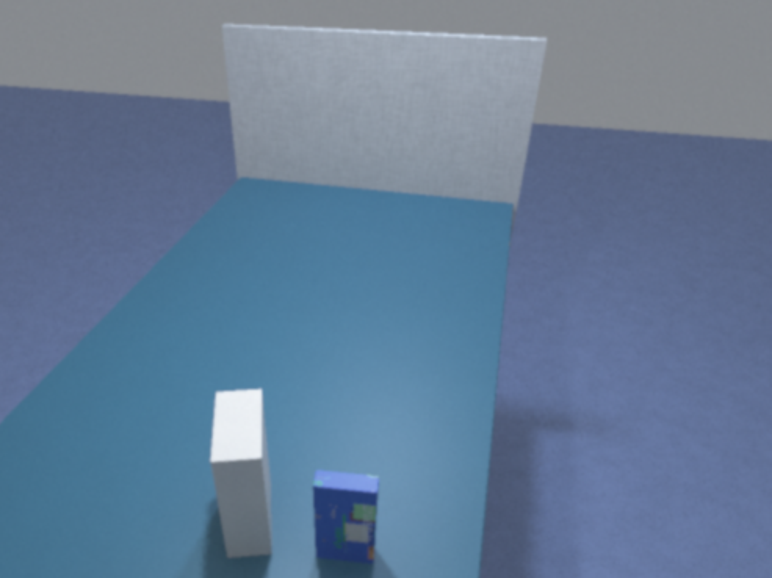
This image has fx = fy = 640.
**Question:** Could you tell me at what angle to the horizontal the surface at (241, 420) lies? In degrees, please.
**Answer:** 0°

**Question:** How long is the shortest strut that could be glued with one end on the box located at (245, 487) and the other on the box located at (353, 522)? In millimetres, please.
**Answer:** 56 millimetres

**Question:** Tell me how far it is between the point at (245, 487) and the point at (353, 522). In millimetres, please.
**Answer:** 136 millimetres

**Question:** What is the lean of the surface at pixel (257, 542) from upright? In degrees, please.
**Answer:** 0°

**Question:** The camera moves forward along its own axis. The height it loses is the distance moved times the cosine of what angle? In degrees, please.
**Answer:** 59°

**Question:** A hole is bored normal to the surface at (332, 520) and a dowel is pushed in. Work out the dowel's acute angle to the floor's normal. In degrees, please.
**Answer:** 90°

